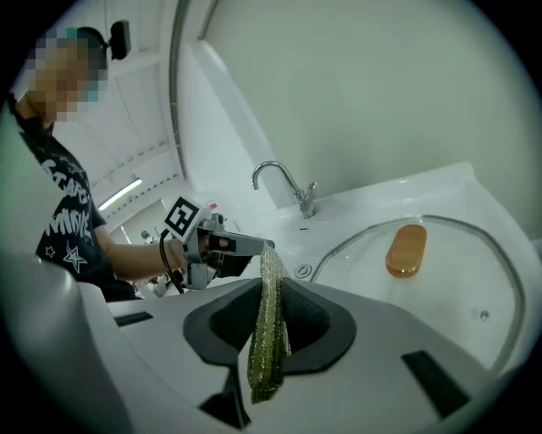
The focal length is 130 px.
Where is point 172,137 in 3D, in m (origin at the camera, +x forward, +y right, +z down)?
(1.788, -1.868, -1.445)

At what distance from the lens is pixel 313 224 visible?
1.444 ft

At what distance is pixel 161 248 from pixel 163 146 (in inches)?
128.62

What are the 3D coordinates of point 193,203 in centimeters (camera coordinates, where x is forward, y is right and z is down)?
(18.1, -12.5, -1.8)

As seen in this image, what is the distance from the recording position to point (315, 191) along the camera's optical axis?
392 mm

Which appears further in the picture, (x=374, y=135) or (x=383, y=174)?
(x=383, y=174)

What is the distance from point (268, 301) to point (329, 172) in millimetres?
590

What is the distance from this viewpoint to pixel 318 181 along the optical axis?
617mm

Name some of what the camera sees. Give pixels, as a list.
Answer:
- lid [449,292]

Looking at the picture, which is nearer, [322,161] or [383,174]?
[383,174]

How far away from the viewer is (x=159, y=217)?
11.652 ft

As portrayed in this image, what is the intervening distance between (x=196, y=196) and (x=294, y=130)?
1.39m

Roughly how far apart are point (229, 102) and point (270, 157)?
0.45 metres

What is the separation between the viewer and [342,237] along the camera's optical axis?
0.34m

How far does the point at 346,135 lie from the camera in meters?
0.41

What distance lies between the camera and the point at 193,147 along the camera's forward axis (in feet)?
4.61

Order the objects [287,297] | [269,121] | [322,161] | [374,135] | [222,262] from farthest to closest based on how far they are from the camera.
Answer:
[269,121], [322,161], [374,135], [222,262], [287,297]

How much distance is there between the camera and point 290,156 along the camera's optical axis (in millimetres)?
664
